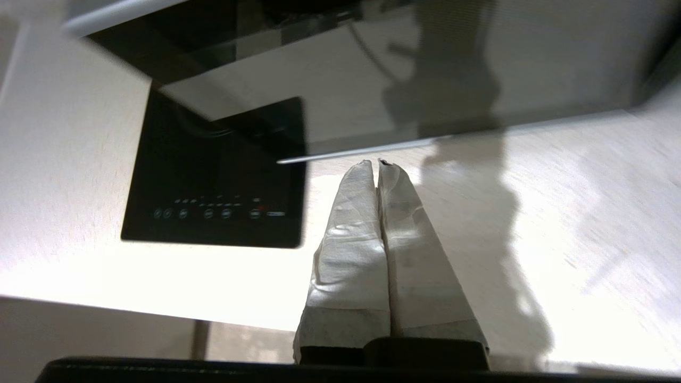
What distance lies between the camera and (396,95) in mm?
278

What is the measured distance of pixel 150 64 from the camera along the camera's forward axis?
23.6cm

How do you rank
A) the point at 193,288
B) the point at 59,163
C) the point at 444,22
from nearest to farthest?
the point at 444,22, the point at 193,288, the point at 59,163

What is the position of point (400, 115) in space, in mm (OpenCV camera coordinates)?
(54, -71, 316)

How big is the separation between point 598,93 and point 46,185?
82.5cm

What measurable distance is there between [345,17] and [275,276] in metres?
0.31

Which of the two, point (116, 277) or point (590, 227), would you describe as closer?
point (590, 227)

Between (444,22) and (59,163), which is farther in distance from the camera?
(59,163)

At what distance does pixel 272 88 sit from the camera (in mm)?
273

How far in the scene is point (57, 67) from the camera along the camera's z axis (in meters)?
0.69

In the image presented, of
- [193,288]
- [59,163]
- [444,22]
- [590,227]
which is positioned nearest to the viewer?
[444,22]

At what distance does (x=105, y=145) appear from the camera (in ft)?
1.92

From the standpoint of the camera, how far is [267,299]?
41.7 centimetres

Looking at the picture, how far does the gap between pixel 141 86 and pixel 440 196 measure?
0.54 meters

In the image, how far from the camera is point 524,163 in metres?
0.36

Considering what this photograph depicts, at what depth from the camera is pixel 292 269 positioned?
41.5 centimetres

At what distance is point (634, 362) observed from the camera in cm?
29.4

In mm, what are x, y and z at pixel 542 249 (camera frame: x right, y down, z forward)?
(197, 56, 335)

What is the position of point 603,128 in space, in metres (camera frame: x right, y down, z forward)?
(0.263, -0.064, 0.340)

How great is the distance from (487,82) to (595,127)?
15.9 centimetres

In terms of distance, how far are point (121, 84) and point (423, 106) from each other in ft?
1.86

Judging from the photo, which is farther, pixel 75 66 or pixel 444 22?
pixel 75 66

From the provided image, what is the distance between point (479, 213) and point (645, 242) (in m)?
0.14
